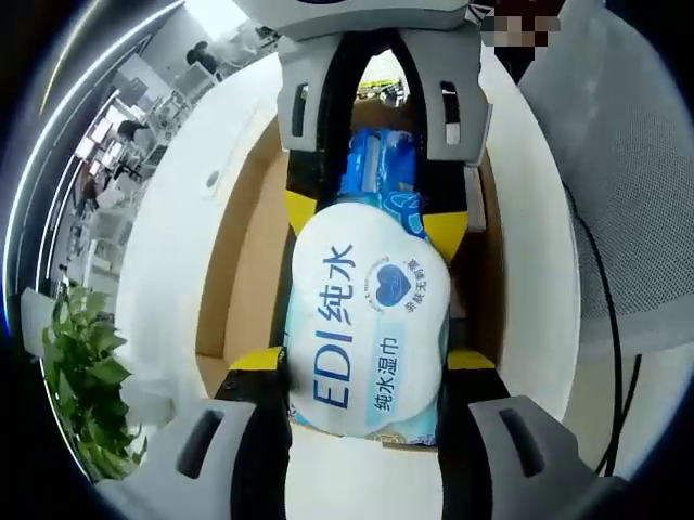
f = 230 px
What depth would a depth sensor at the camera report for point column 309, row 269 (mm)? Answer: 108
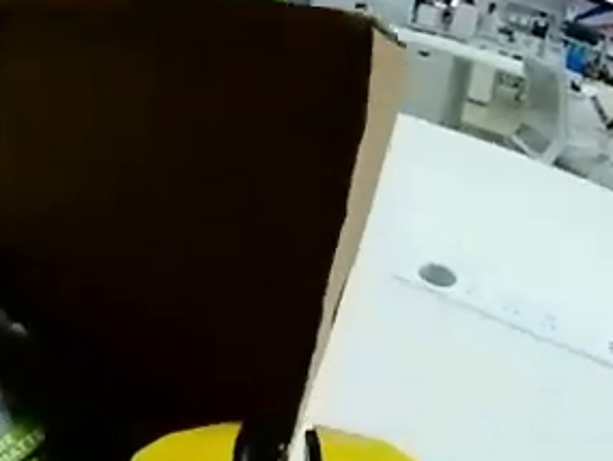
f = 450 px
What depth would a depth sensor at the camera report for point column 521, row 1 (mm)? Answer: 5260
